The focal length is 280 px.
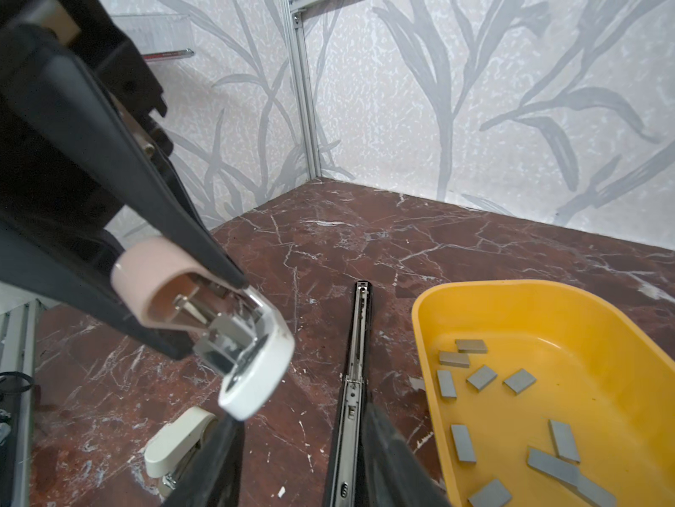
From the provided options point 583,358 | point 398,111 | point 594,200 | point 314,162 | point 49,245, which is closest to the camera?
point 49,245

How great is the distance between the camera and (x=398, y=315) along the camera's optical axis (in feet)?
1.237

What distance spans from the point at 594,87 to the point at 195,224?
56.9cm

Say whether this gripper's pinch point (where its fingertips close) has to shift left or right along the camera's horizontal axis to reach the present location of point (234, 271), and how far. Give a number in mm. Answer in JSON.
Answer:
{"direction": "left", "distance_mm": 21}

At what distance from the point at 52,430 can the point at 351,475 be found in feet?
1.104

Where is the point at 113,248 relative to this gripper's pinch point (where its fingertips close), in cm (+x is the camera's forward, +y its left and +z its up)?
(1.7, 8.2, 5.3)

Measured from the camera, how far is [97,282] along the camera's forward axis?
0.075 m

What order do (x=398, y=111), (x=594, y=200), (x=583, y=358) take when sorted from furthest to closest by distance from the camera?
(x=398, y=111)
(x=594, y=200)
(x=583, y=358)

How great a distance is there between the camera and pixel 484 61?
50.9 cm

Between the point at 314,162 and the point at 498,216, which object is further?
the point at 314,162

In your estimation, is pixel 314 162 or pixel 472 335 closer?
pixel 472 335

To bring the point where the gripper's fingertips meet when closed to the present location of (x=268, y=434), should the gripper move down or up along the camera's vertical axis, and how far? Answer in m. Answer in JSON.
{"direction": "down", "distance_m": 0.112}

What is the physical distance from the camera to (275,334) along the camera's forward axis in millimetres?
82

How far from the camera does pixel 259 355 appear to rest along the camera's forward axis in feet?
0.251

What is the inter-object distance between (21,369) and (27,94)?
511mm

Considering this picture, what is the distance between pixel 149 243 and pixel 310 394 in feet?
0.864

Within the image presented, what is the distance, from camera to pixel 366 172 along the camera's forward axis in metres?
0.770

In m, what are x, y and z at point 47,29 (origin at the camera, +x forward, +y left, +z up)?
(0.076, 0.088, 0.064)

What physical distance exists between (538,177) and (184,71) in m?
0.706

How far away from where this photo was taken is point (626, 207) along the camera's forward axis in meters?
0.475

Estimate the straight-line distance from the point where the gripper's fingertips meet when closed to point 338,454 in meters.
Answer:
0.162

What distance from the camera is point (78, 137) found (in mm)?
70

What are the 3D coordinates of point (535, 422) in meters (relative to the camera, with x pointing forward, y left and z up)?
(0.262, -0.163, -0.133)

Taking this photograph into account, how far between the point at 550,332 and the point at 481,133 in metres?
0.370

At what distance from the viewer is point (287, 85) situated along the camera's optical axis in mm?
755

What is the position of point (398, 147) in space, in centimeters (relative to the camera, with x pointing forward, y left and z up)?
(68.2, -13.3, 22.8)

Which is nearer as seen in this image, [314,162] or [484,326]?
[484,326]
